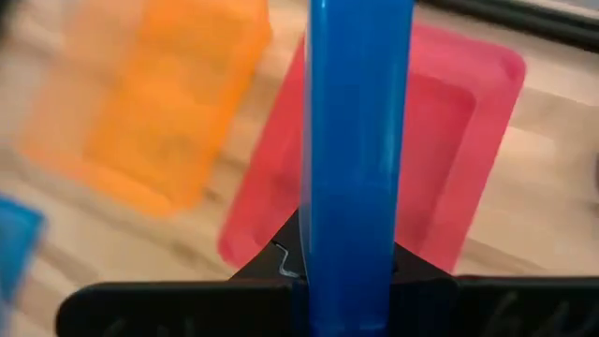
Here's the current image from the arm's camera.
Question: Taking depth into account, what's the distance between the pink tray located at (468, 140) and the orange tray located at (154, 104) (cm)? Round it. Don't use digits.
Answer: Thirty-four centimetres.

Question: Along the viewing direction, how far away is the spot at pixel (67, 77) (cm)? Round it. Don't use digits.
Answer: Thirty-eight centimetres.

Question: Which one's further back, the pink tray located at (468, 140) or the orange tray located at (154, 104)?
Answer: The orange tray.

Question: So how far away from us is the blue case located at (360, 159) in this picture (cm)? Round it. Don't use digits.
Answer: Five centimetres.

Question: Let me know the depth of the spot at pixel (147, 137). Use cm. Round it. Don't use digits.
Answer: Thirty-five centimetres.

